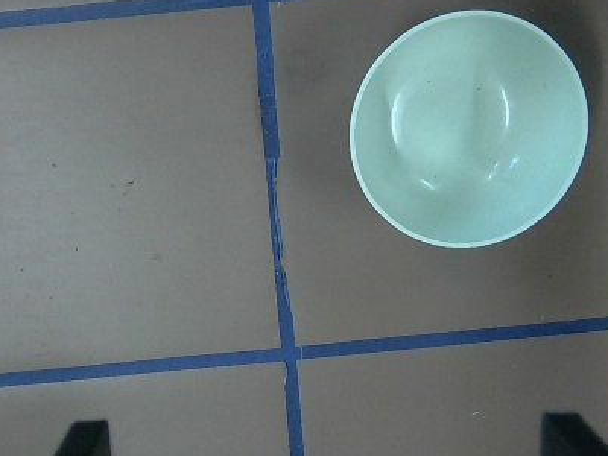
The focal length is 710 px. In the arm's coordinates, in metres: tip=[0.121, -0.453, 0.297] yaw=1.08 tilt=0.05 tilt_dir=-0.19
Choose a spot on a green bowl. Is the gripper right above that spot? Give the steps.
Green bowl: at (470, 113)
Spot straight below the gripper: (281, 192)
Gap right in the picture ≈ 0.121 m
Gap up in the picture ≈ 0.050 m
Picture right, in the arm's axes = (cos(yaw), sin(yaw)) = (cos(1.08), sin(1.08)) = (0.471, 0.882)
Picture up, in the arm's axes = (-sin(yaw), cos(yaw)) = (-0.882, 0.471)
Move = gap right · picture right + gap up · picture up = 0.121 · (0.471, 0.882) + 0.050 · (-0.882, 0.471) = (0.013, 0.130) m
Goal = tip + move = (0.121, -0.453) + (0.013, 0.130) = (0.134, -0.323) m
Distance to move = √(0.013² + 0.130²) = 0.131 m
Lined up (within 0.02 m)? 0.131 ≥ 0.02, so no
